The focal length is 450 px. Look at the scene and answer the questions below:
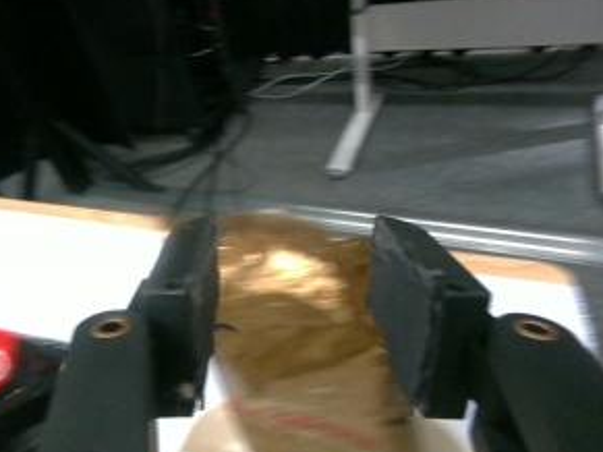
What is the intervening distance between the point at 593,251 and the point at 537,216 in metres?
0.15

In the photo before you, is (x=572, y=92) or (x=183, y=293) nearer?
(x=183, y=293)

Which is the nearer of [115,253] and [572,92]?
[115,253]

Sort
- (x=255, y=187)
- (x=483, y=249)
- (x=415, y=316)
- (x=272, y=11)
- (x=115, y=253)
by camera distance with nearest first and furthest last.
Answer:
(x=415, y=316)
(x=115, y=253)
(x=483, y=249)
(x=255, y=187)
(x=272, y=11)

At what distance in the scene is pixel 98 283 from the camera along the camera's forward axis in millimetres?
396

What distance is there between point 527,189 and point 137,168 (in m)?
1.27

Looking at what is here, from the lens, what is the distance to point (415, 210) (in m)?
1.33

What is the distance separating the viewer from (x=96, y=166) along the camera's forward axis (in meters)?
1.64

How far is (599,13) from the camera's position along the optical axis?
132.4 cm

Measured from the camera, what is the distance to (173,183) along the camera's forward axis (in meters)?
1.58

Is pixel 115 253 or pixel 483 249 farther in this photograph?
pixel 483 249

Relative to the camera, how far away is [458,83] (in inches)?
70.24

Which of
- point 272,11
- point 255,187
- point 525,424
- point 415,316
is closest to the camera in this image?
point 525,424

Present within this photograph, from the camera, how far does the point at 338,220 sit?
1322 mm

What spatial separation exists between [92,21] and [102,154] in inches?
16.84

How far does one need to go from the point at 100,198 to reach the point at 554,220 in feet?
4.68

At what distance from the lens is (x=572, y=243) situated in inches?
46.41

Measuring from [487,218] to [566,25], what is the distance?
601mm

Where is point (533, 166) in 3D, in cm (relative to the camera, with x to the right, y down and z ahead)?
(67.2, -17.2, 140.3)

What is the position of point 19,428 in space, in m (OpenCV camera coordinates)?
(-0.040, 0.029, 0.059)

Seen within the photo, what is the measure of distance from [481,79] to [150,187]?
1.30 metres

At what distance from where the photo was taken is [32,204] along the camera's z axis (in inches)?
20.95

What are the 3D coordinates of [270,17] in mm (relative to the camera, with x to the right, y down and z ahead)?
(-146, -939, 2038)
